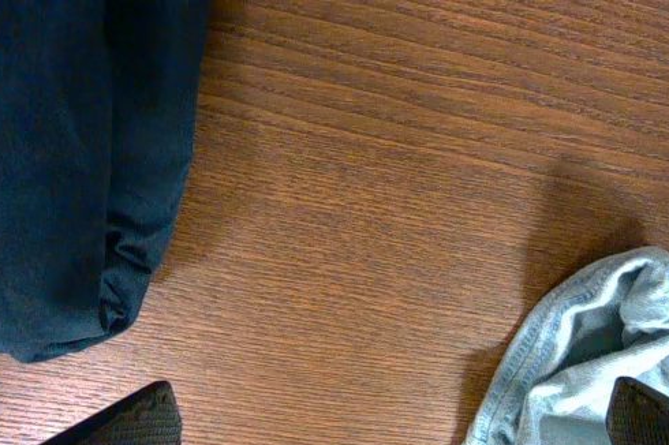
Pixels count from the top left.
**If the gripper were to line up with the cloth at pixel x=634, y=321, would it shift left or right?**
right

**What is the remaining forward travel for the fingers to reach the cloth at pixel x=634, y=321, in meters?**
Around 0.053 metres to go.

